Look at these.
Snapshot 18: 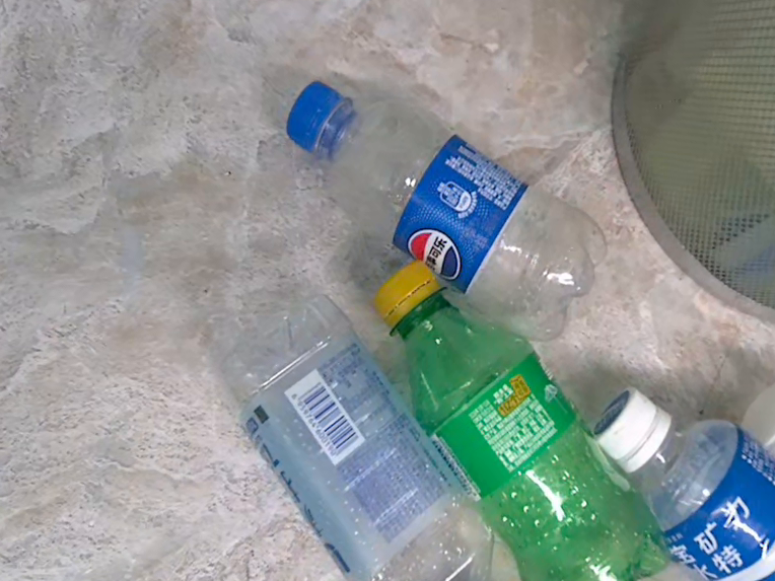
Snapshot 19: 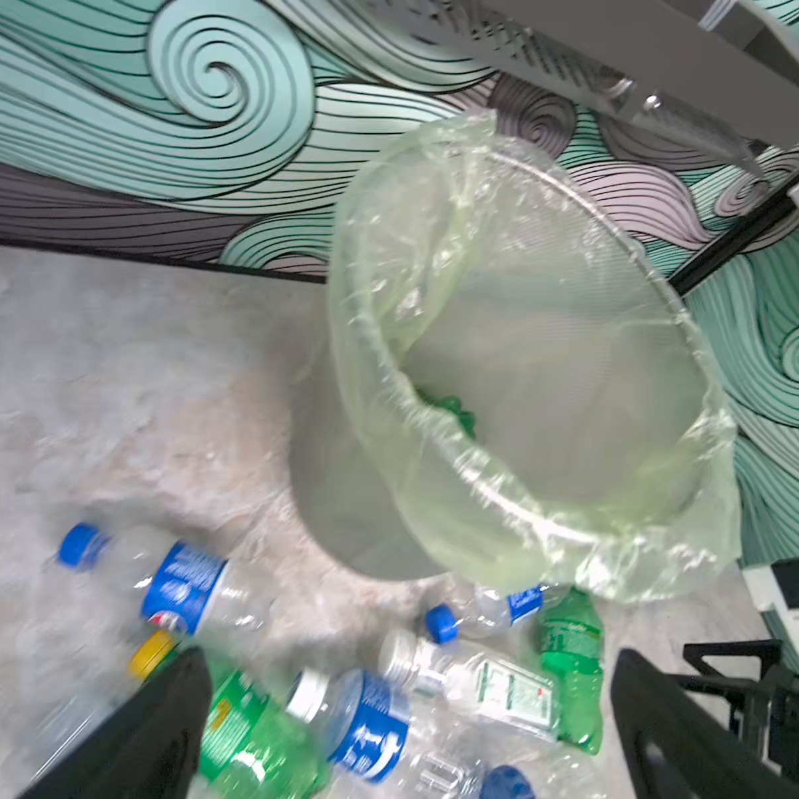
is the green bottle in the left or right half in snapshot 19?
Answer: Right
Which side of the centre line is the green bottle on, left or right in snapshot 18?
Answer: Right
